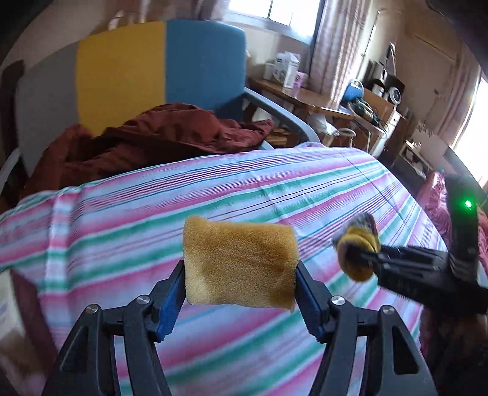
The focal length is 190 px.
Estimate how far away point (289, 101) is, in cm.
76.5
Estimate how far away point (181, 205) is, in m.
0.25
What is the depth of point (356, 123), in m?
1.31
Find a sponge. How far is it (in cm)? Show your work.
Position in the image: (244, 264)
Opposite edges: (184, 259), (296, 266)
Apparent span = √((296 - 184)² + (266 - 259)²) = 112 px
Physical span ≈ 6.4 cm
Distance from the camera = focal length · physical span / apparent span = 190 · 6.4 / 112 = 10.9 cm
